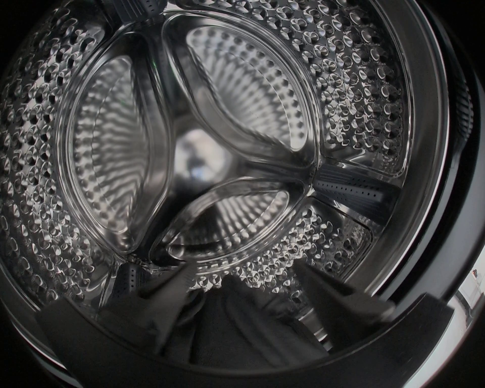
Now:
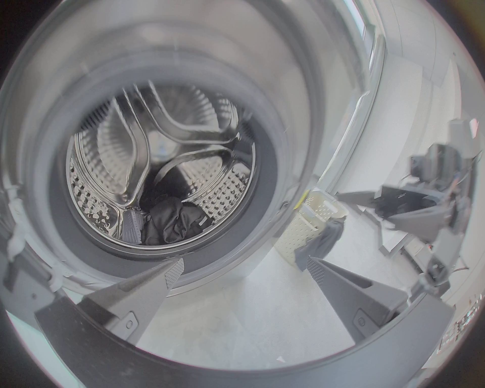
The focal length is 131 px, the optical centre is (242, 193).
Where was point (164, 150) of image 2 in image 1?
[201, 167]
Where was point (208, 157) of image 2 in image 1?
[269, 192]
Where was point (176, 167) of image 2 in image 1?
[219, 201]
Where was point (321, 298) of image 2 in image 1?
out of view
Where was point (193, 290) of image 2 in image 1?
out of view
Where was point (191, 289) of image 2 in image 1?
out of view
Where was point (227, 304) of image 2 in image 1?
out of view
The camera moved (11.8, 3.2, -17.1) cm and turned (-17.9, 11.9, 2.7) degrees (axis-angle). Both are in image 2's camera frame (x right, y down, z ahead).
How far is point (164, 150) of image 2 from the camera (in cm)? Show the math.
Match in image 1: (201, 167)
Lens distortion: too large to triangulate
Depth by eye ~ 31.2 cm
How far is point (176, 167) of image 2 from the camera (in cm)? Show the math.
Match in image 1: (219, 201)
Lens distortion: too large to triangulate
Depth by eye ~ 36.7 cm
